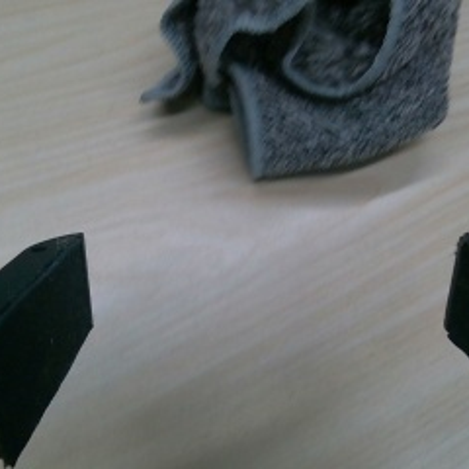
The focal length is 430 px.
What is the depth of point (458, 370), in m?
0.134
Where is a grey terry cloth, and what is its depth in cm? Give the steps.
Location: (327, 71)
Opposite edges: (151, 88), (446, 88)
Apparent size = 446 - 151 = 295 px
True size ~ 11.5 cm
Depth = focal length * true size / apparent size = 430 * 11.5 / 295 = 16.8 cm
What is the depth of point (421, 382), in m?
0.132
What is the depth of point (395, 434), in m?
0.123
